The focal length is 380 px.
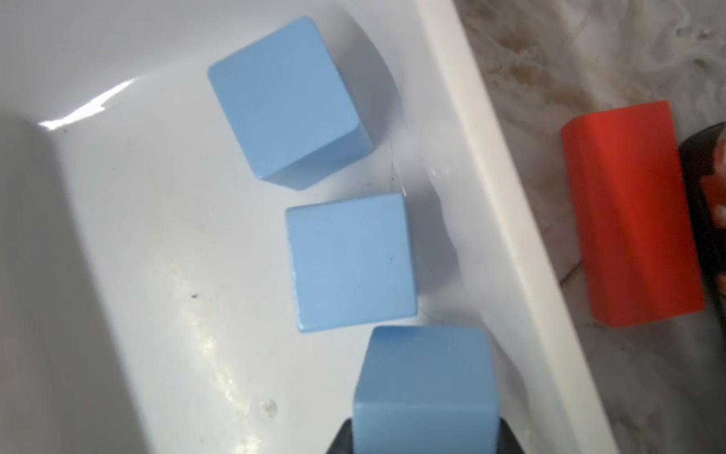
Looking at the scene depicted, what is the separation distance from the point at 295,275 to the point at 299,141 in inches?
1.22

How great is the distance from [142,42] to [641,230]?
0.16m

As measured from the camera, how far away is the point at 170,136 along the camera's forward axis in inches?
5.33

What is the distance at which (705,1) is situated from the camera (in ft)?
0.36

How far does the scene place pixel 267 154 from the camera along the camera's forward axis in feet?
0.33

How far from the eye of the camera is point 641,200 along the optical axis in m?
0.10

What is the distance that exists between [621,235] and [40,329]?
0.18 m

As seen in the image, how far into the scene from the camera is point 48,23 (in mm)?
112

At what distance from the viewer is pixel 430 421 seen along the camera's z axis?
75 mm

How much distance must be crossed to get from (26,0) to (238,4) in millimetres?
47

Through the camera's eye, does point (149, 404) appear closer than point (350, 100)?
No

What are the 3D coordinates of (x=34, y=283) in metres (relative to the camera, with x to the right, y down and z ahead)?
(-0.100, 0.016, 0.138)

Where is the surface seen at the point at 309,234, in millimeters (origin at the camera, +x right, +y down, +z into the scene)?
(-12, 2, 99)

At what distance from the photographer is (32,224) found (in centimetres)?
14.0

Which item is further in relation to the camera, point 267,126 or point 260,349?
point 260,349

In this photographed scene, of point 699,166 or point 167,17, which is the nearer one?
point 699,166

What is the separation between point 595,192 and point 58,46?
0.16 meters

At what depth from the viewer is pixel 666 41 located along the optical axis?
11.3 cm

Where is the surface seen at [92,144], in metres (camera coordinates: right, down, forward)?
(-0.086, -0.025, 0.140)

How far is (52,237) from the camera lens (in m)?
0.14

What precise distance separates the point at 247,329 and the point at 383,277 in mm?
57
